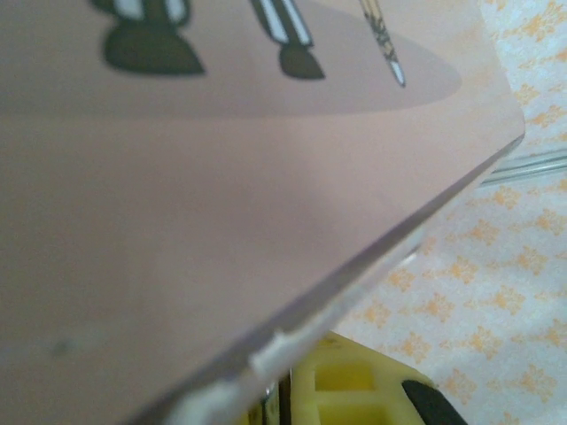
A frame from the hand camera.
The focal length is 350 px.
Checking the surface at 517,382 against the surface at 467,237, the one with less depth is the surface at 517,382.
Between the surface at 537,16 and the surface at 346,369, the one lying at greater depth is the surface at 537,16.
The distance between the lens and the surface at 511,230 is 28 in.
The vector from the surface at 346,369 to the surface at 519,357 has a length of 28 in.
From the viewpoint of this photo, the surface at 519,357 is 24 in away.
